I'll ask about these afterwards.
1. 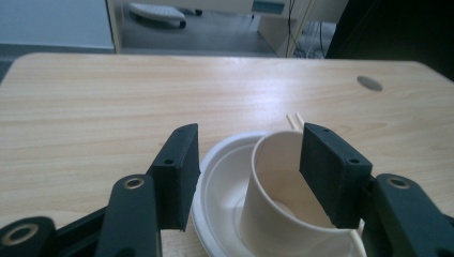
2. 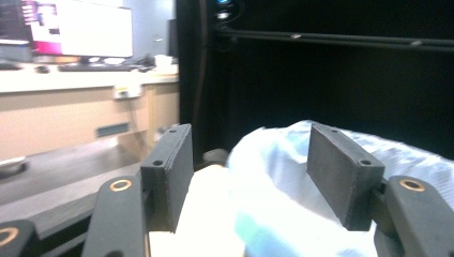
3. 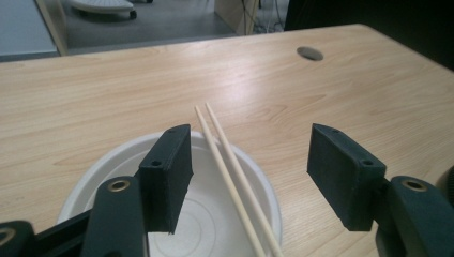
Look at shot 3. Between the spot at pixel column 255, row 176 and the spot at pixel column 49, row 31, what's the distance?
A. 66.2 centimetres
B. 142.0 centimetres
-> B
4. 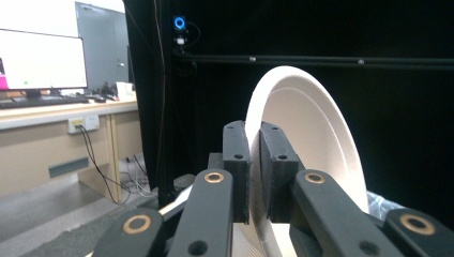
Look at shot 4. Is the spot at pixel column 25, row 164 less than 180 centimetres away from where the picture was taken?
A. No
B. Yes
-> B
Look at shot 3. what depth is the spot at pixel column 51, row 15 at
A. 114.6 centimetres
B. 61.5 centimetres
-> A
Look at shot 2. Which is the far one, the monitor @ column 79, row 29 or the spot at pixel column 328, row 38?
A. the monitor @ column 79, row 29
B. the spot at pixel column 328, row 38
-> A
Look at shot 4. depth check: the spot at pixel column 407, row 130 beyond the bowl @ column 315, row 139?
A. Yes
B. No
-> A
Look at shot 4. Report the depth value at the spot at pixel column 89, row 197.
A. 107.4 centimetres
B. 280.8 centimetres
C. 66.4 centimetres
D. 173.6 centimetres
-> D
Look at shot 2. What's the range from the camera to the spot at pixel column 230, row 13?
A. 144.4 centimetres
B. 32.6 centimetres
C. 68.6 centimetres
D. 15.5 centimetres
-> A
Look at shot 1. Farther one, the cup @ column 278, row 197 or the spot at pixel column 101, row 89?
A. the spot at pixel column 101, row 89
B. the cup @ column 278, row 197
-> A
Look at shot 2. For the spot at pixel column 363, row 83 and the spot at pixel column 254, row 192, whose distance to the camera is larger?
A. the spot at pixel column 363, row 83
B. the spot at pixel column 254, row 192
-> A
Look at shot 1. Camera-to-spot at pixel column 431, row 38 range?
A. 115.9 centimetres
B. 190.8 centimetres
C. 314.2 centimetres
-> A
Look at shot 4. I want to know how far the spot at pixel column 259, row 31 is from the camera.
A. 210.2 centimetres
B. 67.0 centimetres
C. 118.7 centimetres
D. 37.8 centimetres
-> C
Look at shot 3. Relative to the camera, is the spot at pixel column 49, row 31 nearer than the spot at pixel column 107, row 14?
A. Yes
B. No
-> A
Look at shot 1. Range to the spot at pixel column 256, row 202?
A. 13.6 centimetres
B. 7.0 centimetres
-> A
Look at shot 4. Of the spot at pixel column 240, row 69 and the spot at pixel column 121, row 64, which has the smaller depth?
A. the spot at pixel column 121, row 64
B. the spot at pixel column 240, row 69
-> B
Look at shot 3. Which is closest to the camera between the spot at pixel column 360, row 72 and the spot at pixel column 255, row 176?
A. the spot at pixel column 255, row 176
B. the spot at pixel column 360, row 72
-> A
